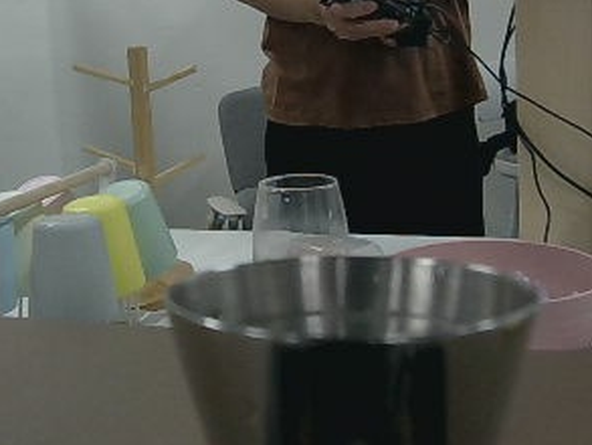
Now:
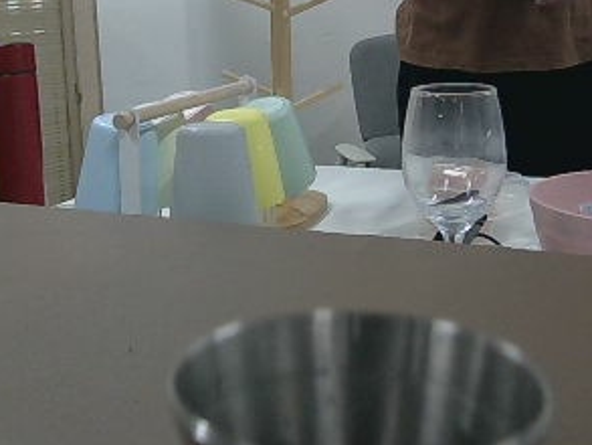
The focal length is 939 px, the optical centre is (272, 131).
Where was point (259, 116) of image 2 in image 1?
[117, 203]
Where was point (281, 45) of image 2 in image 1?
[142, 120]
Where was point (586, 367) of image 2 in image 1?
out of view
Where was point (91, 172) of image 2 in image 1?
out of view
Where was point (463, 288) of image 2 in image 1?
hidden
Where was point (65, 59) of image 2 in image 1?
out of view
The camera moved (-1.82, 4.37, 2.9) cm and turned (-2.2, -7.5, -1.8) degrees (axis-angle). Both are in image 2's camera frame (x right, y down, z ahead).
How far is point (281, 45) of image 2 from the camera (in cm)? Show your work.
Match in image 1: (142, 120)
Lens distortion: small
Without the rotation = (142, 120) rotated by (2.2, 7.5, 1.8) degrees = (267, 82)
Disparity in y = 82 - 45 = 37 px
Pixels from centre = 82 - 131 = -49 px
Depth = (focal length * move down - pixels from centre * move ahead) / disparity = (939 * 4.37 - (-49) * 2.9) / 37 = (4103.43 - (-142.1)) / 37 = 4245.53 / 37 = 114.7 cm
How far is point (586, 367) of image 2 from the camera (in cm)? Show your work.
Match in image 1: out of view, so can't triangulate
Depth ~ 41.9 cm
